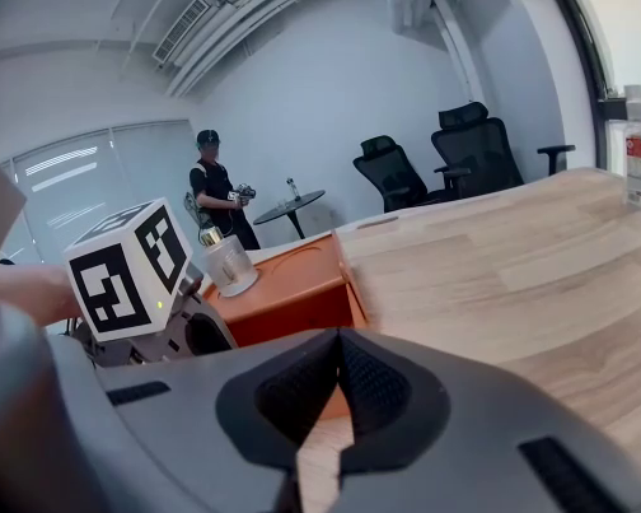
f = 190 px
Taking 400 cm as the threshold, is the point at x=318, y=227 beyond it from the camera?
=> No
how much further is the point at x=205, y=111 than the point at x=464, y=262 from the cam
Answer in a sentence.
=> The depth of the point at x=205, y=111 minus the depth of the point at x=464, y=262 comes out to 179.8 cm.
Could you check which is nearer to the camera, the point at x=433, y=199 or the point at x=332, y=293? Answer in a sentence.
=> Of the two, the point at x=433, y=199 and the point at x=332, y=293, the one nearest the camera is the point at x=332, y=293.
